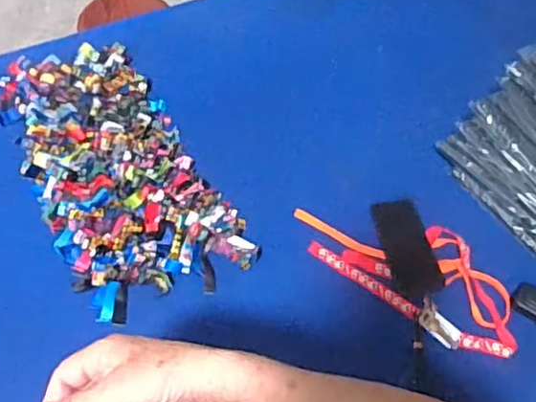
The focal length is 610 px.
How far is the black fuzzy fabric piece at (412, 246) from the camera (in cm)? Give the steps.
Edge pixels: (383, 201), (421, 306)
True size ≈ 17.9 cm
Size in the image = √((421 - 383)² + (306 - 201)²) = 112 px
Distance = focal length × true size / size in the image = 610 × 17.9 / 112 = 97.5 cm
